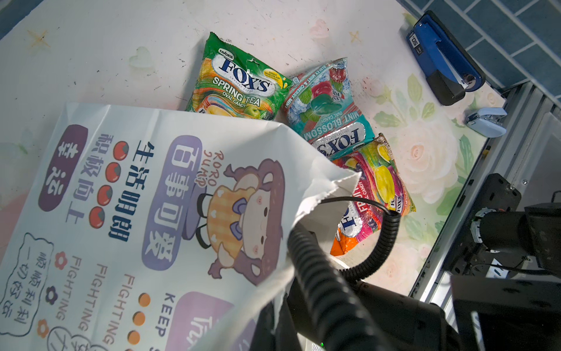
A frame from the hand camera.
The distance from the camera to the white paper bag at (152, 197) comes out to 14.4 centimetres.
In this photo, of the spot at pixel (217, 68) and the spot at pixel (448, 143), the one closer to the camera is the spot at pixel (217, 68).
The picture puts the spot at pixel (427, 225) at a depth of 35.7 centimetres.
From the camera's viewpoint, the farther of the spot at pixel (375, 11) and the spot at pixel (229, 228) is the spot at pixel (375, 11).
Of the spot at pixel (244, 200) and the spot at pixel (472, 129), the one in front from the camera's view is the spot at pixel (244, 200).
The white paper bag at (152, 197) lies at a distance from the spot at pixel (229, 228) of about 6.4 centimetres.
